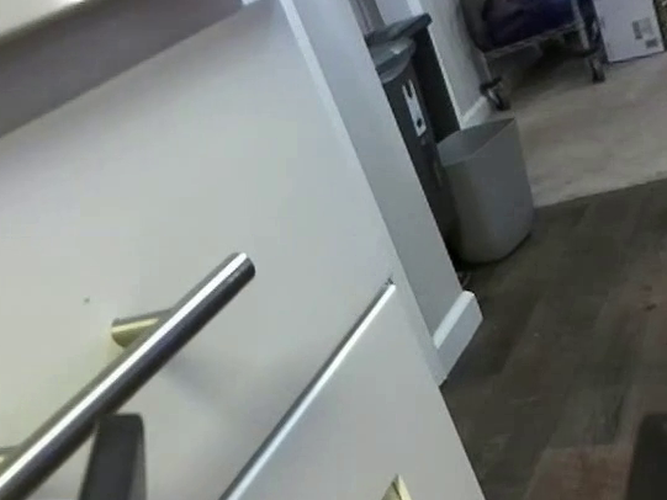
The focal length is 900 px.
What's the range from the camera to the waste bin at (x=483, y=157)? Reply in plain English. Somewhere near 206.9 centimetres.
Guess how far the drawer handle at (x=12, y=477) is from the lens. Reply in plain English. Depth: 23.2 centimetres.
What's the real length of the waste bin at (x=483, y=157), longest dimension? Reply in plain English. It measures roughly 32.2 centimetres.
